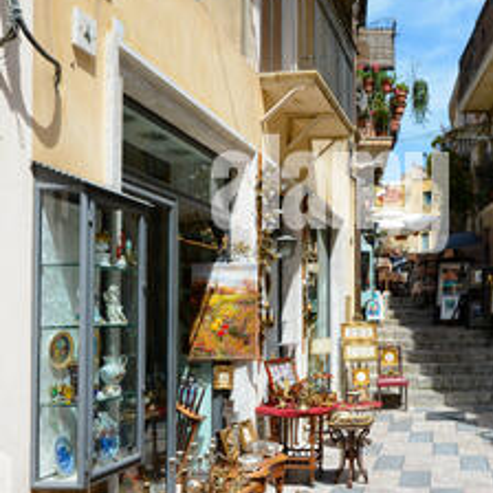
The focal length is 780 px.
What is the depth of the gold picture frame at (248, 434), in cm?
643.4
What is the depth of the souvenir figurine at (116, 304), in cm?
434.0
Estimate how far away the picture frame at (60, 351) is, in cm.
379.9
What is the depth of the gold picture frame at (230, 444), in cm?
619.9
